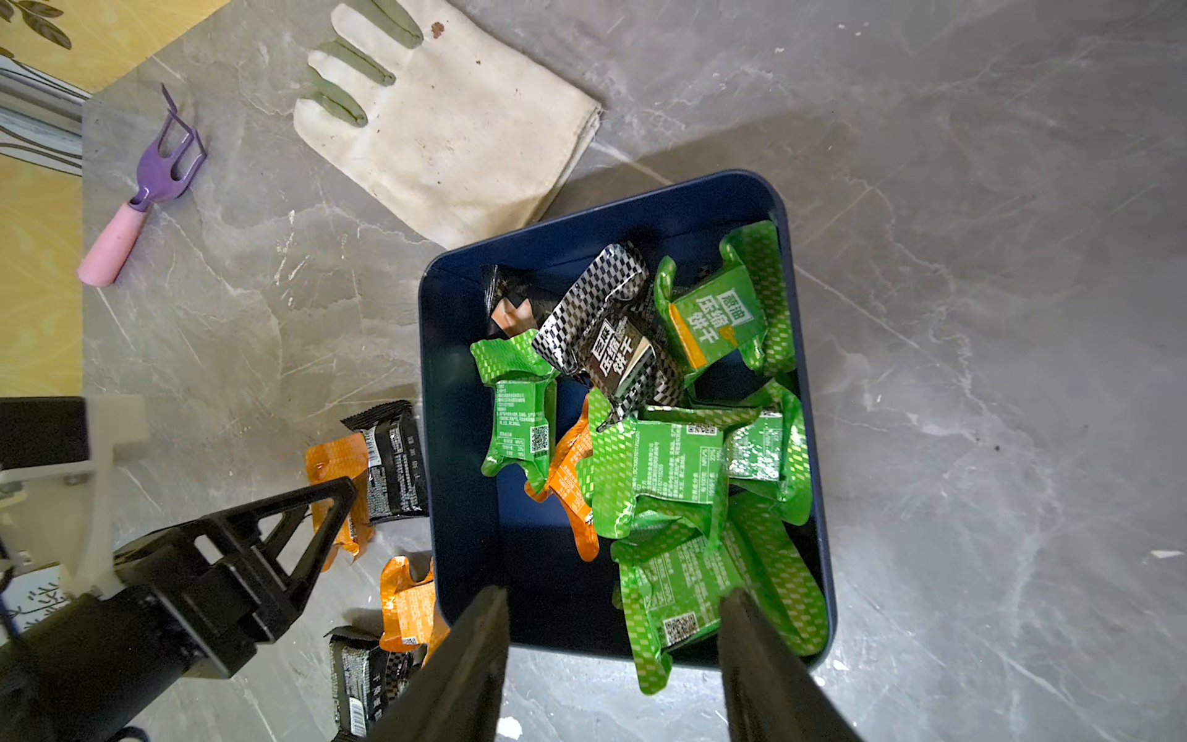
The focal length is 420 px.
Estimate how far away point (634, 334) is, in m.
0.19
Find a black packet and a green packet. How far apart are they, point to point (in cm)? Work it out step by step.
Black packet: pixel (397, 490), depth ≈ 28.5 cm
Green packet: pixel (513, 369), depth ≈ 25.1 cm
Difference in the image plane ≈ 11.6 cm
Depth difference = 28.5 − 25.1 = 3.4 cm
Straight-line distance = √(difference in the image plane² + depth difference²) = √(11.6² + 3.4²) = 12.1 cm
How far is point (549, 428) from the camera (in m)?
0.24
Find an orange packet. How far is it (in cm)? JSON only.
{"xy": [336, 459], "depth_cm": 31.9}
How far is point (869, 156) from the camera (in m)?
0.20
